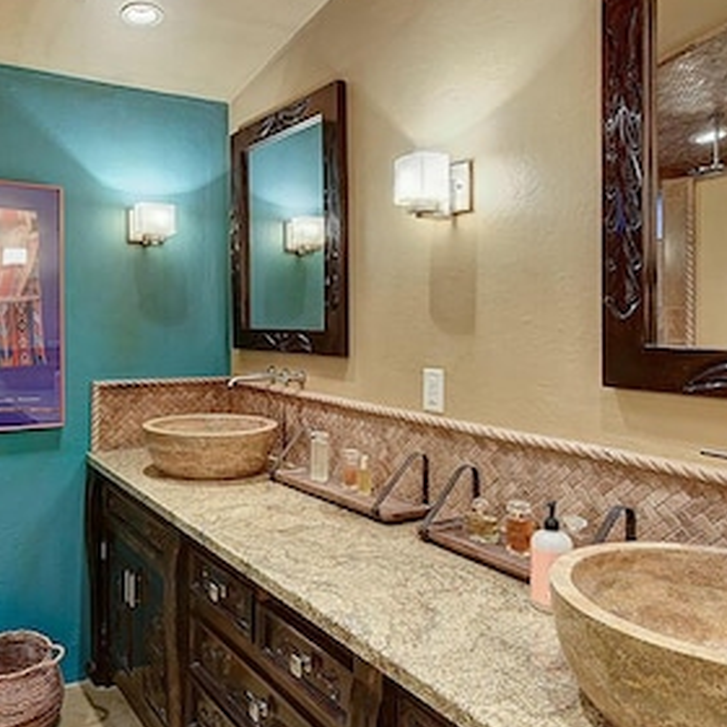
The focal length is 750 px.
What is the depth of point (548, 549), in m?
1.396
